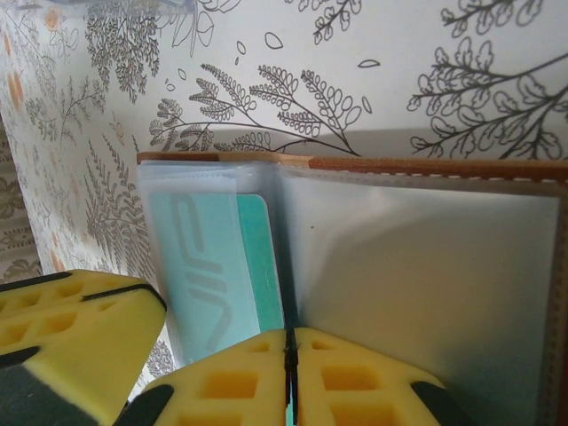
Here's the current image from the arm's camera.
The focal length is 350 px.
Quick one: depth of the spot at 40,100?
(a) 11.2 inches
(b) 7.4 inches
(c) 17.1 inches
a
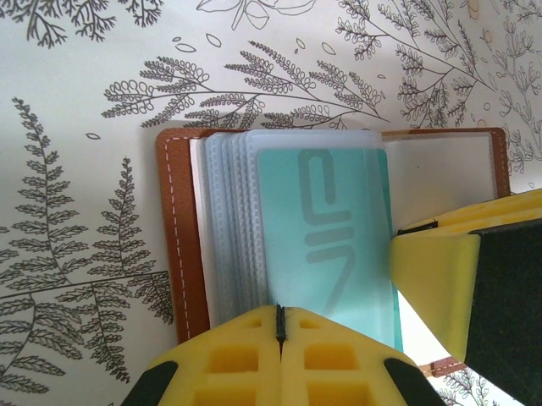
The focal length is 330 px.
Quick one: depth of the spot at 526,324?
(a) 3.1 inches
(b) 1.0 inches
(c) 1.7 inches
a
